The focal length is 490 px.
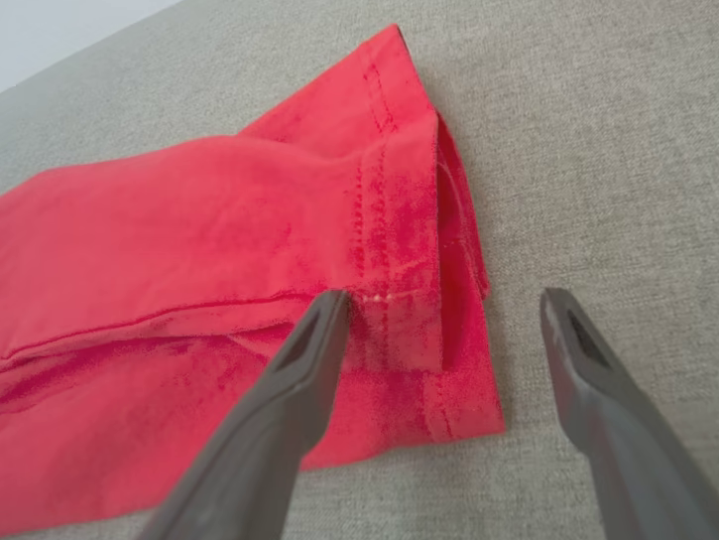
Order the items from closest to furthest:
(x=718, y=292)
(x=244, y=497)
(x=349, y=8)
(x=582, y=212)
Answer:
(x=244, y=497), (x=718, y=292), (x=582, y=212), (x=349, y=8)

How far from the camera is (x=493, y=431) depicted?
0.110m

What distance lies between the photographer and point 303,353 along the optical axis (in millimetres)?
94

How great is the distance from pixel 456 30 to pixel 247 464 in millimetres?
191

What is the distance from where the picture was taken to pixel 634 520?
5.8 cm

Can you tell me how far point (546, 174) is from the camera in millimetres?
141

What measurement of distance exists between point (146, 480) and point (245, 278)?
71 millimetres

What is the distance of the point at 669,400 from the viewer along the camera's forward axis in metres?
0.093

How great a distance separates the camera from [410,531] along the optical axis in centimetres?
10.9

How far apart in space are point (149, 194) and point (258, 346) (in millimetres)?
79

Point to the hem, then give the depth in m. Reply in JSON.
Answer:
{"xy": [411, 294], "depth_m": 0.115}

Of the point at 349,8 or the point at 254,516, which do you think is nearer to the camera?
the point at 254,516

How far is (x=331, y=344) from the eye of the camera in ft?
0.324

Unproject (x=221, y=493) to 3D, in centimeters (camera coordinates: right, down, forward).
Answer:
(-1.8, 3.0, 6.9)

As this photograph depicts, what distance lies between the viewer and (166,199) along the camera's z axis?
0.604 ft

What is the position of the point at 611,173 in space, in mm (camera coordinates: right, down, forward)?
(72, -28, 130)

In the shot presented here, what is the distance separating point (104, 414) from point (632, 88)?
0.646 feet

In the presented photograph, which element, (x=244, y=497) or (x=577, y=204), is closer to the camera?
(x=244, y=497)
